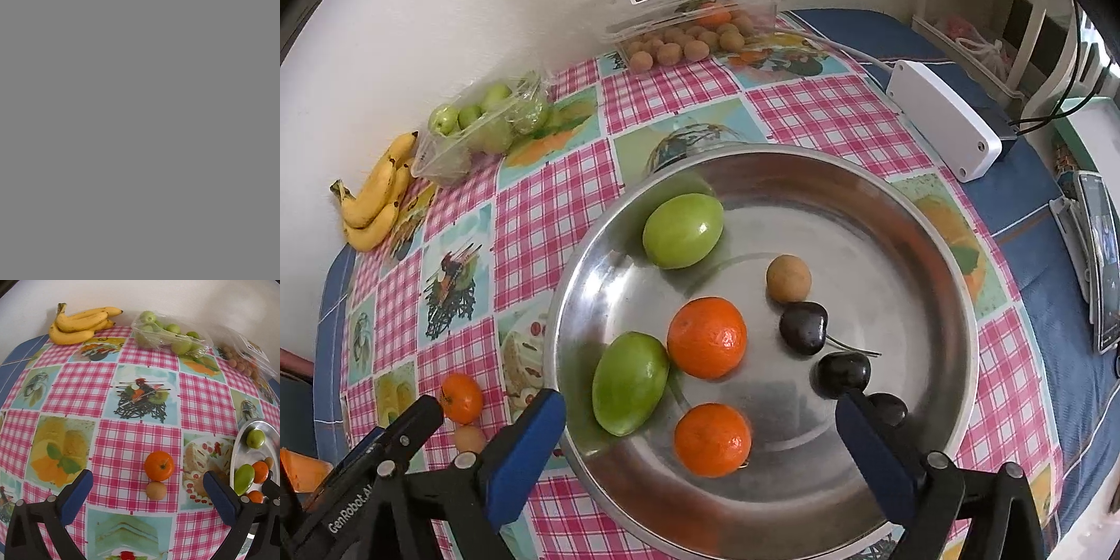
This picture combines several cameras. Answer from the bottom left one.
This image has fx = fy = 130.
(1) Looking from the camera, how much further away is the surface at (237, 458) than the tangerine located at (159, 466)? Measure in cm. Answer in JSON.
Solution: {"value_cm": 3.4}
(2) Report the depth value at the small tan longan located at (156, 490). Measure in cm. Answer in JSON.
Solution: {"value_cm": 13.7}
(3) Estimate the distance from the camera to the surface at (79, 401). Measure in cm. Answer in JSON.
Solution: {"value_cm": 21.0}
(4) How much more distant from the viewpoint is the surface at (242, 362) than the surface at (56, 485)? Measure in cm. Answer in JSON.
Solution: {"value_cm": 14.2}
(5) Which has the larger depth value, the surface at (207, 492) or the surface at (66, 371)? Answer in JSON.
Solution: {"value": "surface at (66, 371)"}
